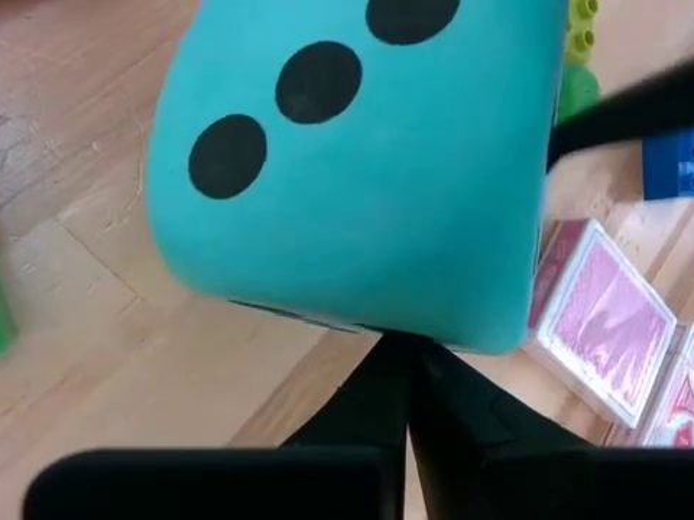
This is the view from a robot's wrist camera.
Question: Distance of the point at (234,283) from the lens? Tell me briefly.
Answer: Approximately 8.5cm.

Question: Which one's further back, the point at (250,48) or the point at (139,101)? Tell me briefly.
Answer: The point at (139,101), I'd say.

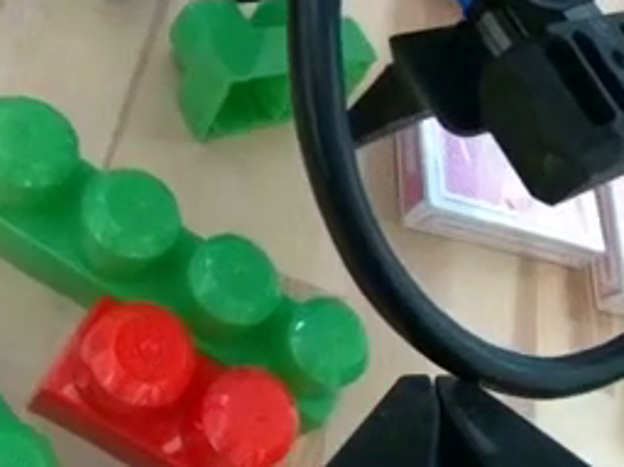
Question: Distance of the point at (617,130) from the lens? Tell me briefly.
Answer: Approximately 16.1cm.

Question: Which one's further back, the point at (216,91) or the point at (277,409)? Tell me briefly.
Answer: The point at (216,91), I'd say.

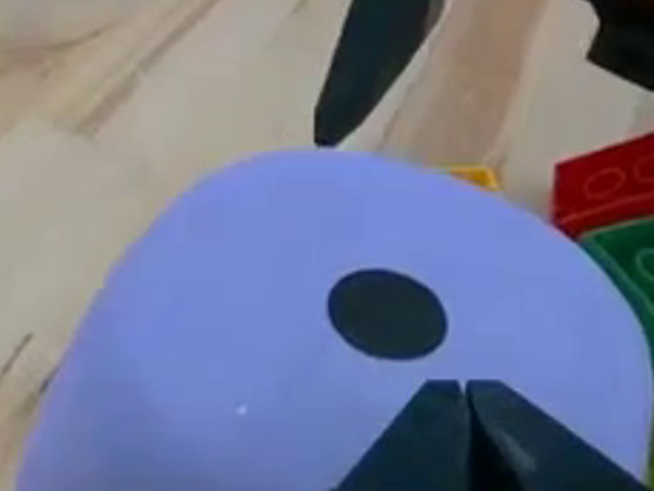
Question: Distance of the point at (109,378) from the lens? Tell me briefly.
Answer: Approximately 11.5cm.

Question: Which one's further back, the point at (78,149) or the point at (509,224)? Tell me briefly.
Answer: The point at (78,149), I'd say.

